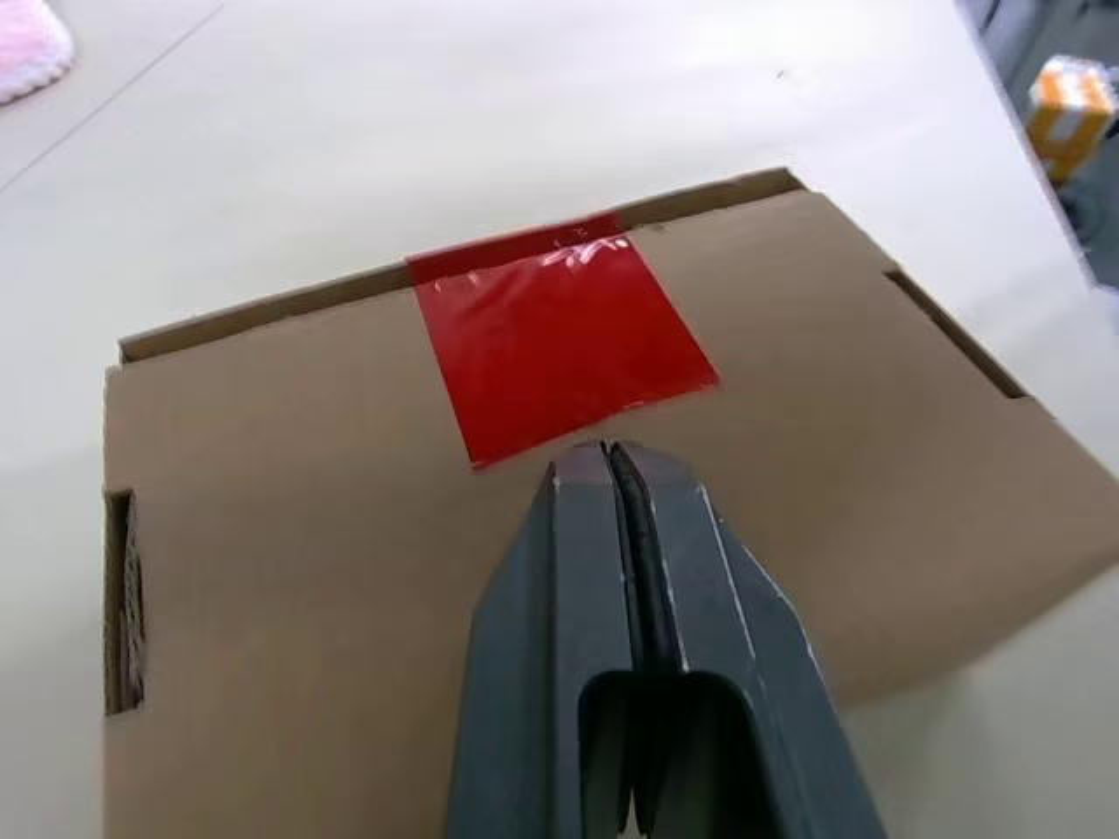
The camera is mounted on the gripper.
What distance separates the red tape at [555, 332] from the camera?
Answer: It's roughly 0.131 metres from the lens.
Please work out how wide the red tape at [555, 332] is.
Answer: roughly 0.047 metres
